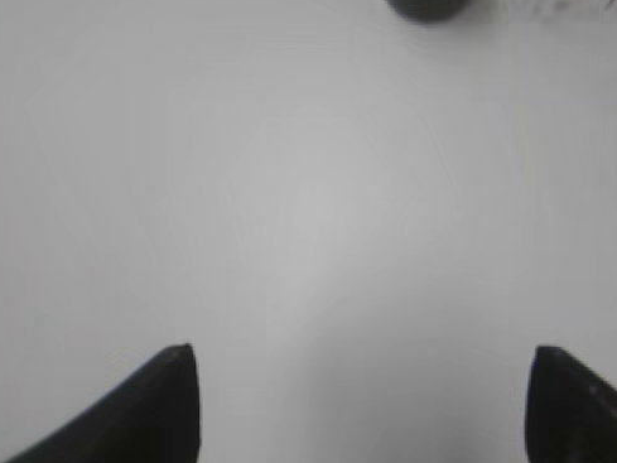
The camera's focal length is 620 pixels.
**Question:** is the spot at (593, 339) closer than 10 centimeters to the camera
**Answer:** no

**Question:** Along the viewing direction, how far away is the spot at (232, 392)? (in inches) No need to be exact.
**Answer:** Maybe 14 inches.

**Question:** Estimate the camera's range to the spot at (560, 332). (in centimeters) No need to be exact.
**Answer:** I'd estimate 34 centimeters.

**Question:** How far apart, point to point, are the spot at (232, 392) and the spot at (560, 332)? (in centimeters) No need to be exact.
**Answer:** About 19 centimeters.

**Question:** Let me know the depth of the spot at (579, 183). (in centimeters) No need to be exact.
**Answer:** Somewhere near 36 centimeters.

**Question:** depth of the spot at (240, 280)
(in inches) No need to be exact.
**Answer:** 14 inches, roughly.

